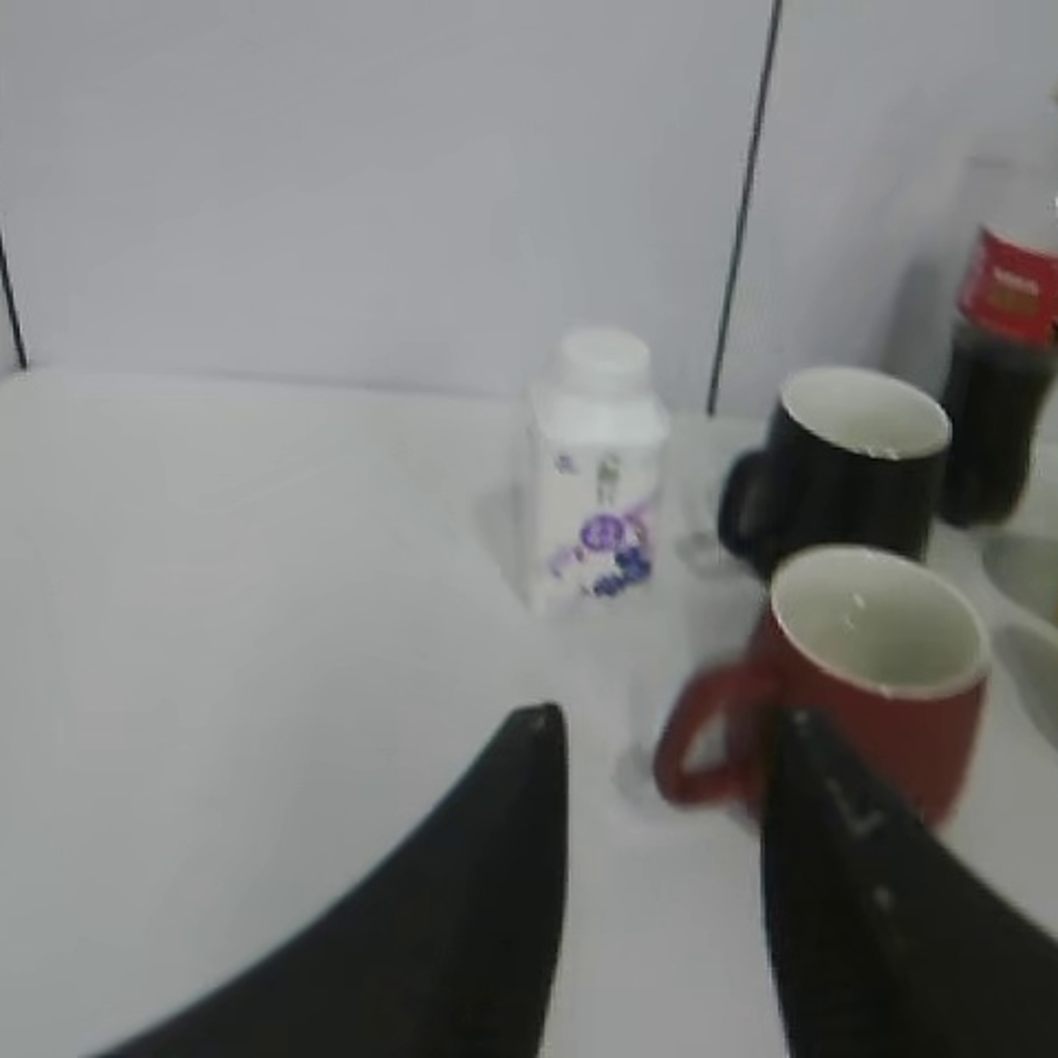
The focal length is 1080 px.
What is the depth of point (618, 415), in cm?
44.4
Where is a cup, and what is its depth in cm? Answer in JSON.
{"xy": [865, 640], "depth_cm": 42.6}
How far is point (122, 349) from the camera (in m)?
0.61
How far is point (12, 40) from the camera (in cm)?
52.5
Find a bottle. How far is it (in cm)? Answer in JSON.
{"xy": [1034, 270], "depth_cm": 52.4}
